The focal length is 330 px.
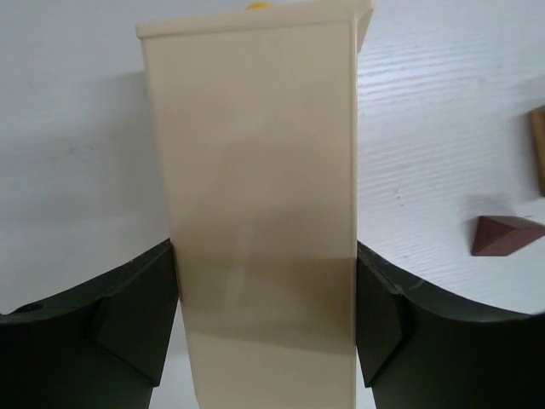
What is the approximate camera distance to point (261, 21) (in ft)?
0.343

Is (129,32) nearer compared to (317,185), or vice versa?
(317,185)

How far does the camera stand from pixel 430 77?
195 millimetres

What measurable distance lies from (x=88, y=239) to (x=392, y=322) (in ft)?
0.568

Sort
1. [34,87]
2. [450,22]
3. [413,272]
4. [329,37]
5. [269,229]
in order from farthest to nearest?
[413,272], [450,22], [34,87], [269,229], [329,37]

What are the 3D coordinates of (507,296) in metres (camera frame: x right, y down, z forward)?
(0.170, 0.064, 0.241)

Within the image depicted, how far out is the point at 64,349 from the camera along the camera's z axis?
0.215 ft

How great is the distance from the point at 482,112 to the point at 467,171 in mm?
37

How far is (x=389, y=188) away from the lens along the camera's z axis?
208 millimetres

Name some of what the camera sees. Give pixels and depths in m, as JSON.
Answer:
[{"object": "box", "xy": [265, 170], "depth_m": 0.116}, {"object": "dark block", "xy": [507, 236], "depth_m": 0.208}]

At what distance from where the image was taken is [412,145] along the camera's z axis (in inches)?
8.01

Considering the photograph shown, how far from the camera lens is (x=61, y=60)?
0.167 meters

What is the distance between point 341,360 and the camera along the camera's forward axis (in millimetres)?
134

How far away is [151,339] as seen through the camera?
0.361 ft

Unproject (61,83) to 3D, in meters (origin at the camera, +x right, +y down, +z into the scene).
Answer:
(-0.110, -0.064, 0.170)

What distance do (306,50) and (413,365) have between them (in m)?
0.093

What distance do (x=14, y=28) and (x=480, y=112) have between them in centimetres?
25.9

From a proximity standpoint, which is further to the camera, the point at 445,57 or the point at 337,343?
the point at 445,57
